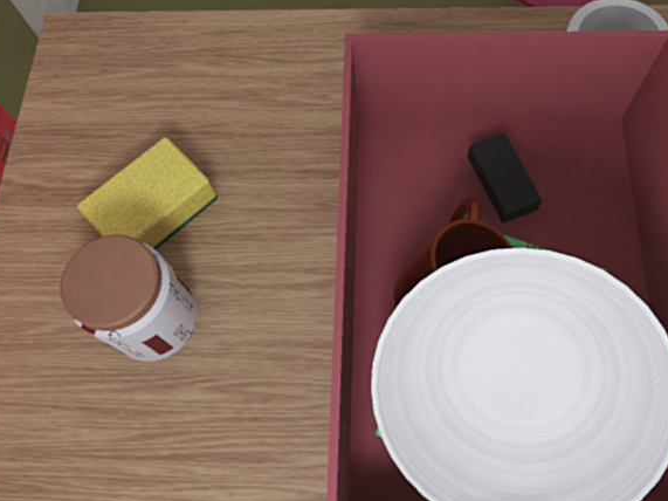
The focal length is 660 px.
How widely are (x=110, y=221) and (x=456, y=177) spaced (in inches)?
12.19

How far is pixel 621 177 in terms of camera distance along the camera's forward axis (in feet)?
1.933

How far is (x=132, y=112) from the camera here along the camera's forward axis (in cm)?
66.2

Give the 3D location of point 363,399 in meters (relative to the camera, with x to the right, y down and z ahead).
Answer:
(0.024, 0.121, 0.536)

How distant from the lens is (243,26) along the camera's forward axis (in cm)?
69.1

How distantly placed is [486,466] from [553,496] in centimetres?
4.8

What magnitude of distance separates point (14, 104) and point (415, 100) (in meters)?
1.583

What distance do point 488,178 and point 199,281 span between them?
0.271 metres

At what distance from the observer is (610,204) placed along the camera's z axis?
58.1 cm

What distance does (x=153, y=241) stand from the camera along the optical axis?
59.1cm

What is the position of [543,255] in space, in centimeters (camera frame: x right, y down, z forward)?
(12.4, 0.3, 38.6)

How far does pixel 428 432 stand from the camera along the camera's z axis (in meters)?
0.457

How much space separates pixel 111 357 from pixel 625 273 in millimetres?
444

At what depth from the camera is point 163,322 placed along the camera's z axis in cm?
50.7

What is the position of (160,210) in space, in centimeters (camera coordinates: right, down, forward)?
(-14.9, -3.5, 57.6)

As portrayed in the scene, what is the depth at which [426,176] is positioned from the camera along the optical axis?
60.6 cm

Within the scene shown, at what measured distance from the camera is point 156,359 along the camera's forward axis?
55.9 cm
